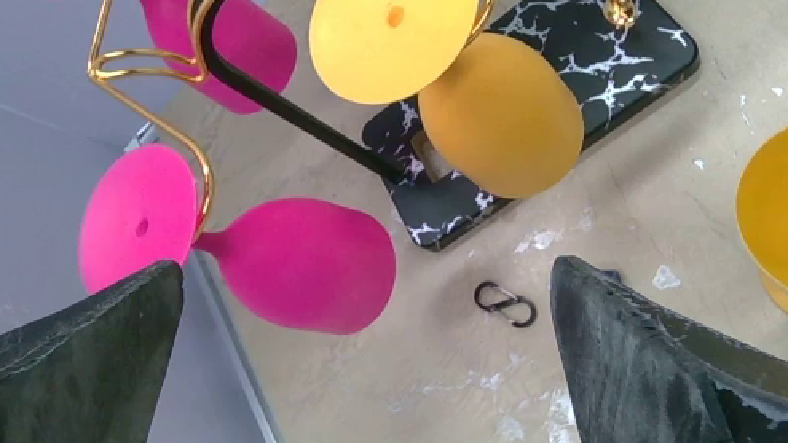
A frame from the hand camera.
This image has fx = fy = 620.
- Ignoring left-right and up-down, how far ahead of the fingers along the tool axis is the black clip at column 512, row 298? Give it in centimetres. Roughly is fine. Return JSON.
- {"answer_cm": 16}
- Do you need to move left to be aligned with the black clip at column 512, row 298? Return JSON.
- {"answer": false}
